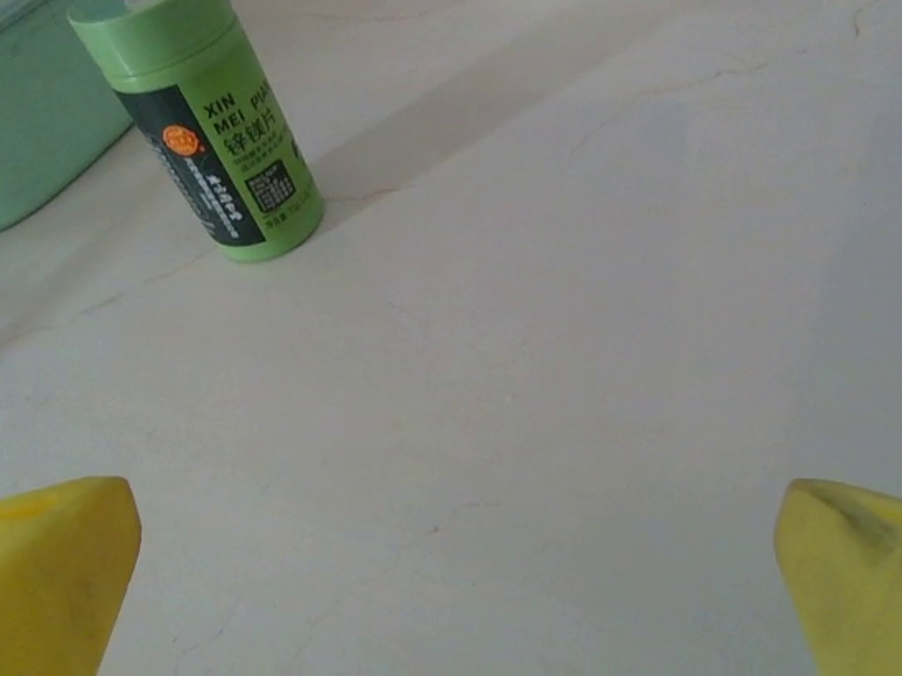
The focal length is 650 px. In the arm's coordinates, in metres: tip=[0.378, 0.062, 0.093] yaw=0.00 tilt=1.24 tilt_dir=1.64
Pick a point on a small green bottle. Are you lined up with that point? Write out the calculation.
Small green bottle: at (163, 35)
Spot straight below the gripper: (523, 659)
Offset right in the picture ≈ -0.090 m
Offset up in the picture ≈ 0.153 m
Picture right, in the arm's axes = (cos(yaw), sin(yaw)) = (cos(0.00), sin(0.00)) = (1.000, 0.000)
Picture up, in the arm's axes = (-sin(yaw), cos(yaw)) = (0.000, 1.000)
Move = offset right × picture right + offset up × picture up = -0.090 × (1.000, 0.000) + 0.153 × (0.000, 1.000) = (-0.090, 0.153) m
Target = tip + move = (0.378, 0.062) + (-0.090, 0.153) = (0.288, 0.215) m
Length of the move = √((-0.090)² + 0.153²) = 0.178 m
Lined up (within 0.02 m)? 0.178 ≥ 0.02, so no
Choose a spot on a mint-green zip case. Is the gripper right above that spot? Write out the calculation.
Mint-green zip case: at (20, 109)
Spot straight below the gripper: (523, 659)
Offset right in the picture ≈ -0.226 m
Offset up in the picture ≈ 0.238 m
Picture right, in the arm's axes = (cos(yaw), sin(yaw)) = (cos(0.00), sin(0.00)) = (1.000, 0.000)
Picture up, in the arm's axes = (-sin(yaw), cos(yaw)) = (0.000, 1.000)
Move = offset right × picture right + offset up × picture up = -0.226 × (1.000, 0.000) + 0.238 × (0.000, 1.000) = (-0.226, 0.238) m
Target = tip + move = (0.378, 0.062) + (-0.226, 0.238) = (0.152, 0.300) m
Length of the move = √((-0.226)² + 0.238²) = 0.328 m
Lined up (within 0.02 m)? 0.328 ≥ 0.02, so no
